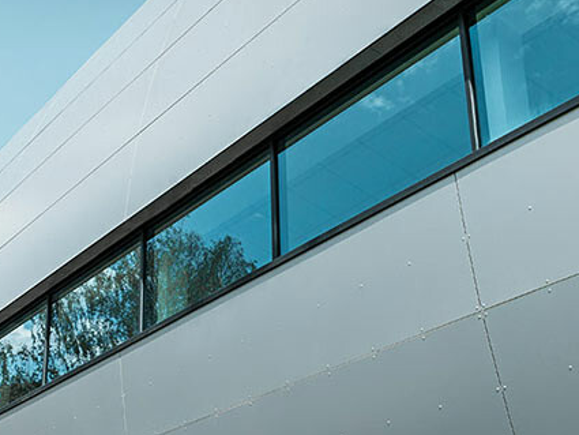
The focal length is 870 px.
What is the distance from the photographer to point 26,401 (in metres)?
6.50

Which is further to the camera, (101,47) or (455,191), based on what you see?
(101,47)

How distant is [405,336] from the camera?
3.84 m

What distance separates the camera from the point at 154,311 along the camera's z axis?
18.7 feet

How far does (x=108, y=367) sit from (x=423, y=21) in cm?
298

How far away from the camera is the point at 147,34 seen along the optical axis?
7.05 metres

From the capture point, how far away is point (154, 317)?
5.68m

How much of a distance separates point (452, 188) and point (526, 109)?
0.46m

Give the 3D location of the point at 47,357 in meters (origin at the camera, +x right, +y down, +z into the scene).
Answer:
(-1.91, 1.10, 6.67)

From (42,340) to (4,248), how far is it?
1224 millimetres

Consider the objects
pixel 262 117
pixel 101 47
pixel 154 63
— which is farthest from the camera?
pixel 101 47

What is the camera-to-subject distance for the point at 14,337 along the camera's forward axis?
7326 millimetres

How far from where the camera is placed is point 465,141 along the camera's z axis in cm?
413

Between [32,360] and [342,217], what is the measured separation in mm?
3502

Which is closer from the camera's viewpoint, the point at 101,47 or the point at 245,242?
the point at 245,242

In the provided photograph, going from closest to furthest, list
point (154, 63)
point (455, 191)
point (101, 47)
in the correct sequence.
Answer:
1. point (455, 191)
2. point (154, 63)
3. point (101, 47)

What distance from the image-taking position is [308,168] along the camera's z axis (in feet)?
16.5

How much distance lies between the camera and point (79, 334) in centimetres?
638

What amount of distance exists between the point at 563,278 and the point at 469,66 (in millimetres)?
1370

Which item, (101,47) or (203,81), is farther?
(101,47)

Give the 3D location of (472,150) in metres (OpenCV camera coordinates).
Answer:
(0.82, -0.30, 4.05)

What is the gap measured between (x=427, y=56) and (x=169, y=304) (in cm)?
225

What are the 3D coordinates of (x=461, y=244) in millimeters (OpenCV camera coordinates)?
(716, 117, 3738)
